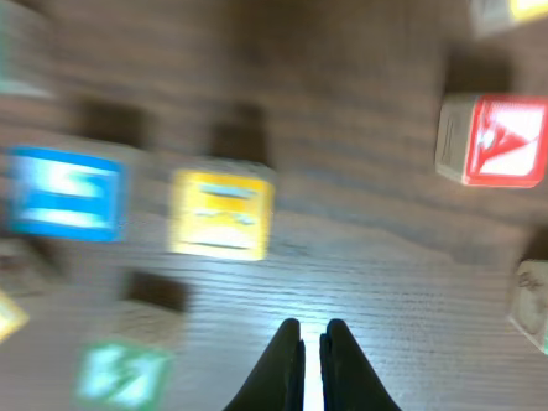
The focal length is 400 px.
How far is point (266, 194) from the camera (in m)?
0.14
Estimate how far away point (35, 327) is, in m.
0.18
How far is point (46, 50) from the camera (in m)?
0.15
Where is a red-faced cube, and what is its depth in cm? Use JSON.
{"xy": [495, 126], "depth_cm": 14.1}
